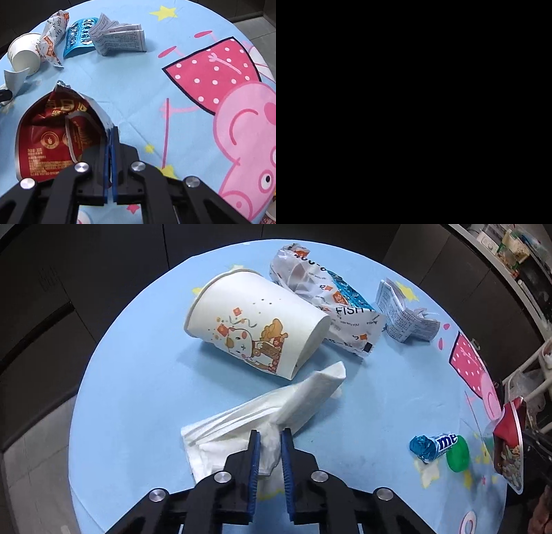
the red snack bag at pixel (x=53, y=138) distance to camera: 0.12 meters
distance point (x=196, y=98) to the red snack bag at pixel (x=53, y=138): 0.15 meters
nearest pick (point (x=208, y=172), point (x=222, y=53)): Point (x=208, y=172)
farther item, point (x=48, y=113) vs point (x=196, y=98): Point (x=196, y=98)
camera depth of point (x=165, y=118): 0.18 meters
